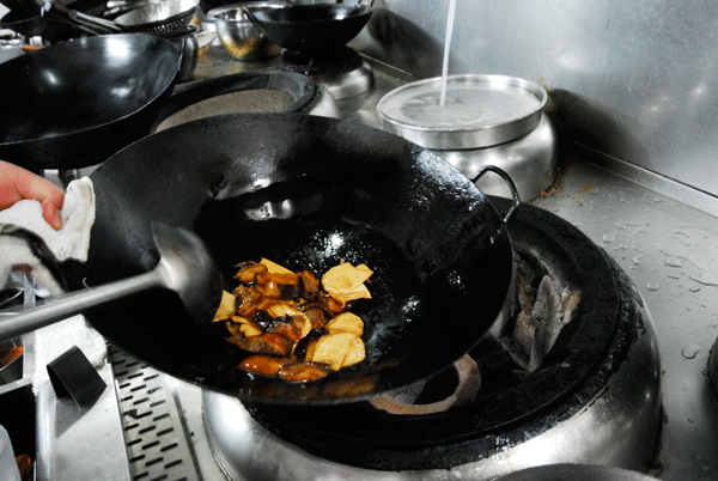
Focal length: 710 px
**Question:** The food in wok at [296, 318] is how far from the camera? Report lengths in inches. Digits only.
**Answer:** 31.4

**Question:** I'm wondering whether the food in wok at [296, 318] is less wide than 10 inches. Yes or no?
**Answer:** Yes.

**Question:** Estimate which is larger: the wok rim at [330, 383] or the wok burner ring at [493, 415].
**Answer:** wok burner ring

